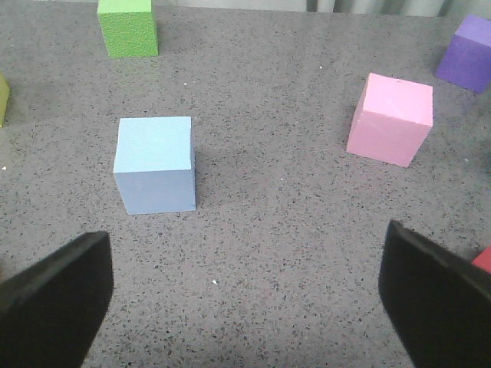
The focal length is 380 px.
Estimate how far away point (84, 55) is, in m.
0.484
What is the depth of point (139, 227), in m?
0.328
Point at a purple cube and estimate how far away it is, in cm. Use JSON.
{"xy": [464, 67], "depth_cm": 45.5}
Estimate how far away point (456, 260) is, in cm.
7.8
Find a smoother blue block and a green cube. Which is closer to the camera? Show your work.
Smoother blue block: at (154, 161), depth ≈ 29.7 cm
Green cube: at (126, 21), depth ≈ 44.5 cm
Depths: 29.7 < 44.5
Closer to the camera: smoother blue block
